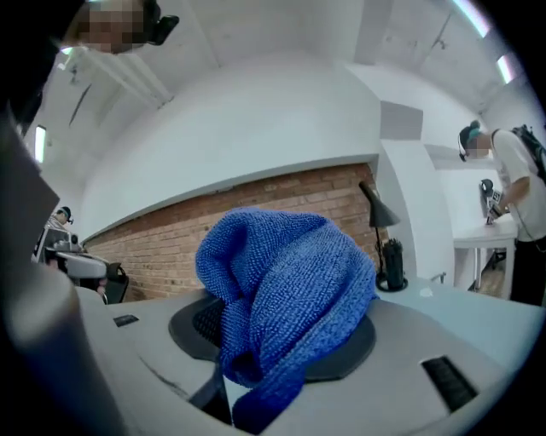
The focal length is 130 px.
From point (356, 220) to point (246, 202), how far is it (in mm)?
668

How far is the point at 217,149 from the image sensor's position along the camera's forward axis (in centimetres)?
71.3

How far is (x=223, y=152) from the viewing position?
70.2 cm

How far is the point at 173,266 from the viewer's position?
2.588ft

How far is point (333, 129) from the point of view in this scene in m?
0.624

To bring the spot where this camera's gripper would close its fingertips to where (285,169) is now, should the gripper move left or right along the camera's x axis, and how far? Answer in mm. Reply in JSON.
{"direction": "right", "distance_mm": 74}

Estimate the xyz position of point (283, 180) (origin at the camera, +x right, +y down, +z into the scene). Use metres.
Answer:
(0.064, -0.231, 0.768)

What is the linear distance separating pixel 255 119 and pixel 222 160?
1.141ft

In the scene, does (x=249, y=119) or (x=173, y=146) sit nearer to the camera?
(x=249, y=119)

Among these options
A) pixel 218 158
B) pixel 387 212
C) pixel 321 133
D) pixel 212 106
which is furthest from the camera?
pixel 212 106

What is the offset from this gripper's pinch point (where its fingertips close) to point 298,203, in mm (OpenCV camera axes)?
(152, -133, 628)

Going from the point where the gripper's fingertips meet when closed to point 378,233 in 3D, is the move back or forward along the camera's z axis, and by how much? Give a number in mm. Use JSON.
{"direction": "forward", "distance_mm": 426}

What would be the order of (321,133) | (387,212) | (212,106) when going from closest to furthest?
1. (387,212)
2. (321,133)
3. (212,106)

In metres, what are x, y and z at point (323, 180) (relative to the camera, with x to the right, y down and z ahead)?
(0.306, -0.224, 0.734)

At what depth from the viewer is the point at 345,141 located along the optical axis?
60.6 cm

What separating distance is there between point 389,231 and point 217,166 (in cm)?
109.8

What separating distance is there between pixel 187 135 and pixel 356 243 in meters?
1.383

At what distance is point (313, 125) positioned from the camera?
2.113ft

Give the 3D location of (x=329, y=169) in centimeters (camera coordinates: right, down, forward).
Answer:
(35.3, -30.0, 73.8)

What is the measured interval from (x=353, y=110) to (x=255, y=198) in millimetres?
886

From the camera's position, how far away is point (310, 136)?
0.637 meters

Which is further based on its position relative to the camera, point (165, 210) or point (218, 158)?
point (165, 210)

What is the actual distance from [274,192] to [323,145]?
38.9cm

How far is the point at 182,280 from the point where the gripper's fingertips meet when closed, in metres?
1.001

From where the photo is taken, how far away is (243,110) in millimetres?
734

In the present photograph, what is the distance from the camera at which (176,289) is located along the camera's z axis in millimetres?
759
